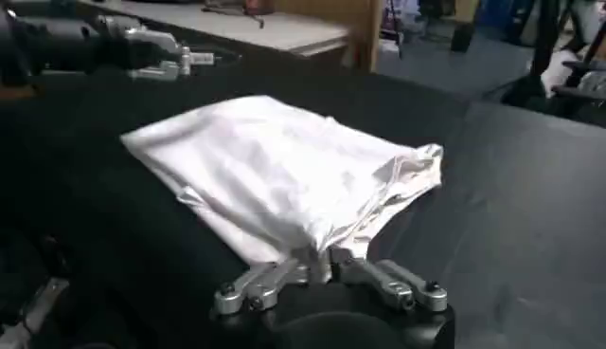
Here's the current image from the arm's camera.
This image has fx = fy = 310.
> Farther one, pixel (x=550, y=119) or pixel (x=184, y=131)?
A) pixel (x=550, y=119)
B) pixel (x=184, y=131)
A
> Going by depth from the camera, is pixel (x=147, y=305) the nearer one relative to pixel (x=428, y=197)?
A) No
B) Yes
B
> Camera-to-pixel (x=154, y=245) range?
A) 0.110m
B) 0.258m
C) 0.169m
B
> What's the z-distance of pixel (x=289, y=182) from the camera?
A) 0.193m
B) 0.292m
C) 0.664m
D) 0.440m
B
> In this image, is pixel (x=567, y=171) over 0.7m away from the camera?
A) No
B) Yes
A
